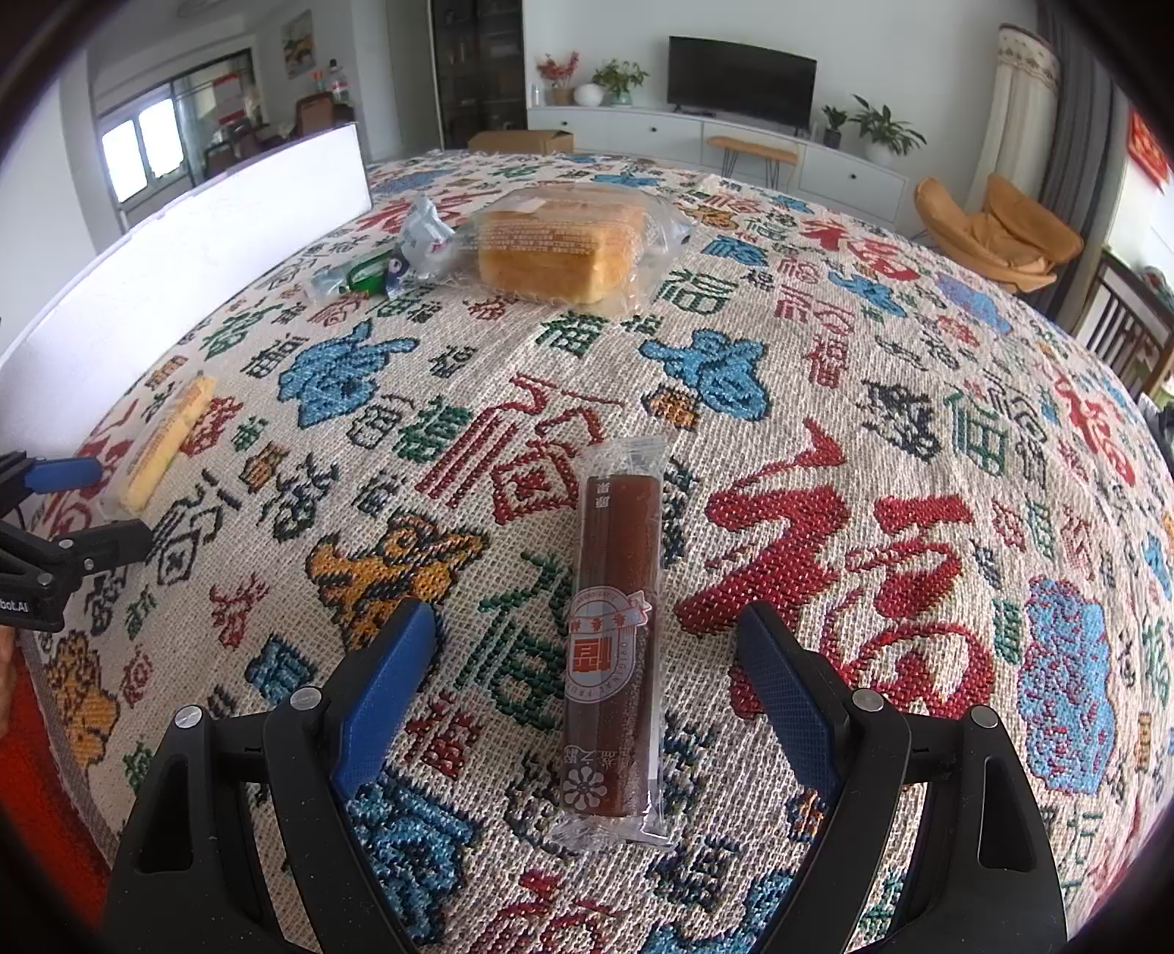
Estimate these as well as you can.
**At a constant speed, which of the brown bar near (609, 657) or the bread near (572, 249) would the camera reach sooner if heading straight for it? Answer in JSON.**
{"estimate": "the brown bar"}

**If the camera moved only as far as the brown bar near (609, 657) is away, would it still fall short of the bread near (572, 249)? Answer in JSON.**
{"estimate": "yes"}

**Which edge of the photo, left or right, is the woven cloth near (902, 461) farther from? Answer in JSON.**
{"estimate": "left"}

